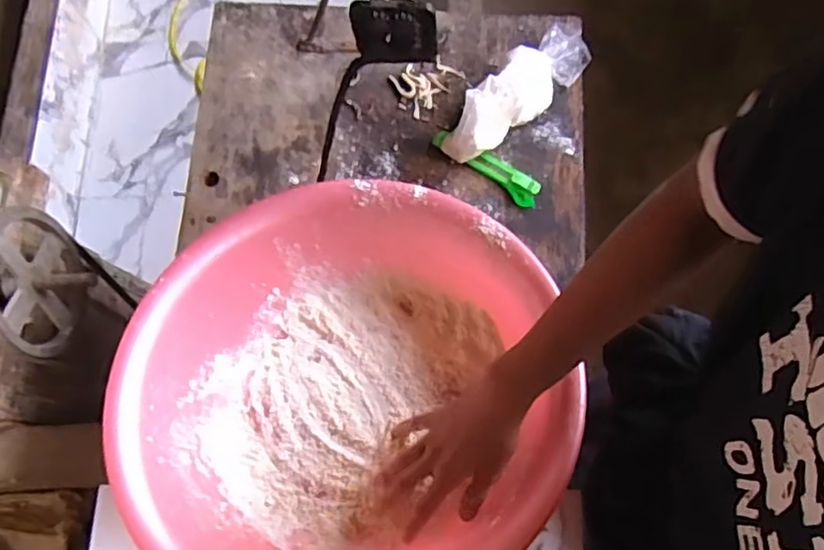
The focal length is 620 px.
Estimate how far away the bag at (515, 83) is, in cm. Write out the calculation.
Opposite edges: (443, 152), (580, 29)
Real span ~ 22.0 cm
Apparent span = sqrt((580 - 443)**2 + (152 - 29)**2) = 184 px
Distance from the camera = focal length * real span / apparent span = 620 * 22.0 / 184 = 74.1 cm
